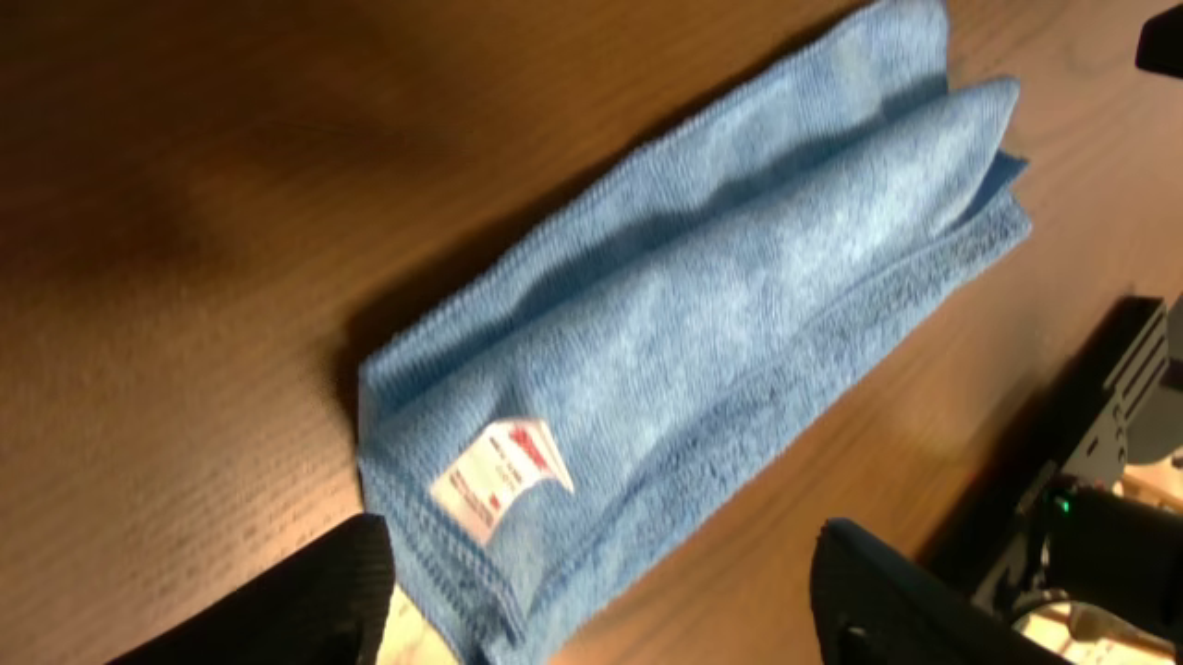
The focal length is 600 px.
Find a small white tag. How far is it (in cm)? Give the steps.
Location: (511, 459)
Edges: (444, 509), (554, 444)
Span in pixels = √((554 - 444)² + (509 - 444)²) = 128 px
Actual span ≈ 3.4 cm
Distance from the camera = focal length × actual span / span in pixels = 600 × 3.4 / 128 = 15.9 cm
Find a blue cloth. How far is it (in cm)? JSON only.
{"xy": [679, 320], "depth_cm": 18.9}
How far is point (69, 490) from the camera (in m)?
0.13
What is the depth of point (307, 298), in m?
0.15
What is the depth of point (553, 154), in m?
0.18
